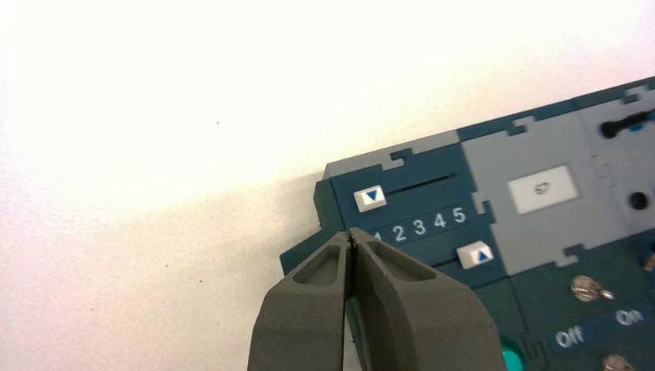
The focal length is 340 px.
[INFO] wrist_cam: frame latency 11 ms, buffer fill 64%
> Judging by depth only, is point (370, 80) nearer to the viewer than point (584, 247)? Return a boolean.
false
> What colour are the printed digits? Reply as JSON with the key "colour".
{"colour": "white"}
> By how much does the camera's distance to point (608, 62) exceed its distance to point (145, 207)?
5cm
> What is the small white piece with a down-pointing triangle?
It is a slider handle on the task board's panel.
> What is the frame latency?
11 ms
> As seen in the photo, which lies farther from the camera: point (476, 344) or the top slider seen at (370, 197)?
the top slider seen at (370, 197)
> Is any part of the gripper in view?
Yes, at the bottom.
